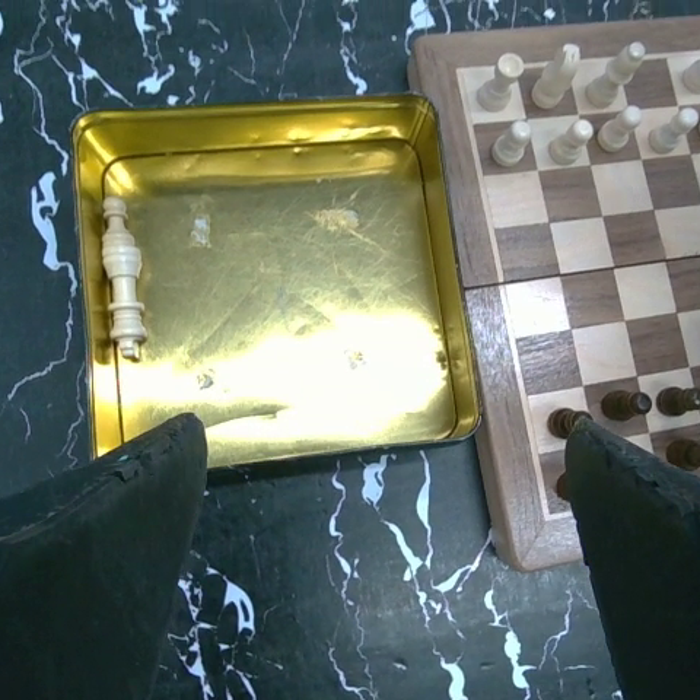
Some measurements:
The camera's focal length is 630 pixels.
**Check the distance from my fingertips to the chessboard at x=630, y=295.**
9 inches

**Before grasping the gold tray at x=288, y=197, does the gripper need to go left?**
yes

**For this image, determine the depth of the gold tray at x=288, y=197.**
13 inches

